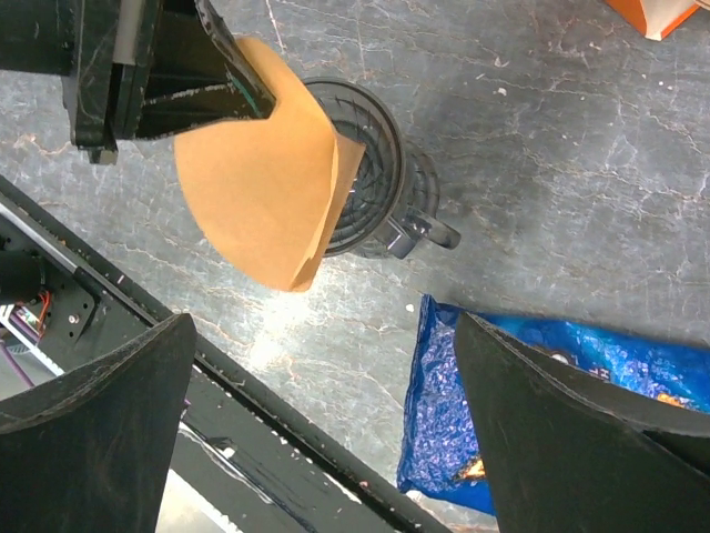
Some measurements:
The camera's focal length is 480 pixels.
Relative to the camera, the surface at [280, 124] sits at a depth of 24cm.
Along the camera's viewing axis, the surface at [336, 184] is 22cm out.
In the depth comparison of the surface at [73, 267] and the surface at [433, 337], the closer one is the surface at [433, 337].
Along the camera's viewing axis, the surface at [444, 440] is 39cm out.
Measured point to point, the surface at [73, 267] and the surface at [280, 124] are 43cm apart.
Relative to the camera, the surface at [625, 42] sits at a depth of 39cm.
